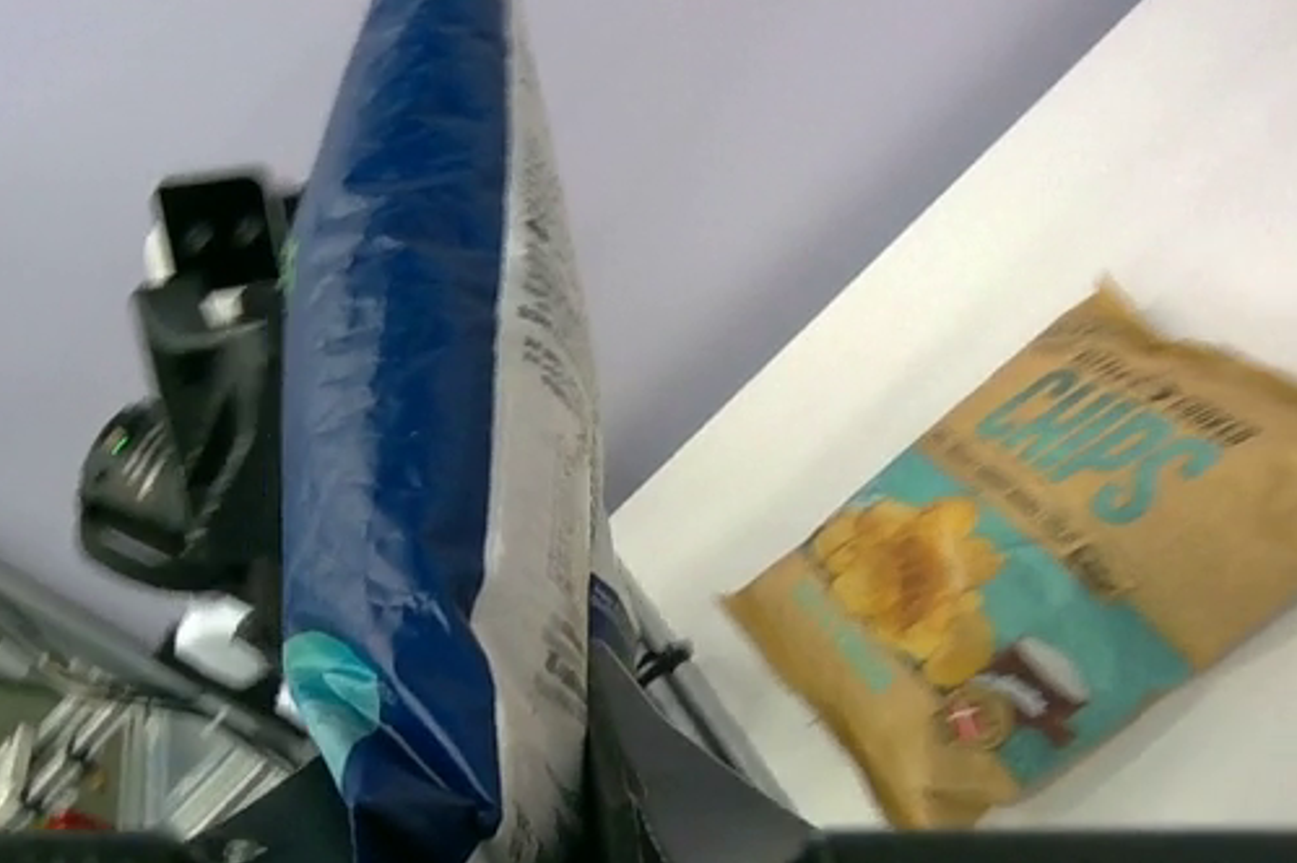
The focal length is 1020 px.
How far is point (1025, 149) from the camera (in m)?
0.714
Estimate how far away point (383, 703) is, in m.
0.088
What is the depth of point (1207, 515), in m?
0.415
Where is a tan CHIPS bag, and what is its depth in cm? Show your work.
Pixel: (1131, 492)
Edges: (836, 731), (1280, 376)
Size in the image = √((1280 − 836)² + (731 − 376)²) = 568 px
Actual size ≈ 24.8 cm
Depth = focal length × actual size / size in the image = 1020 × 24.8 / 568 = 44.5 cm
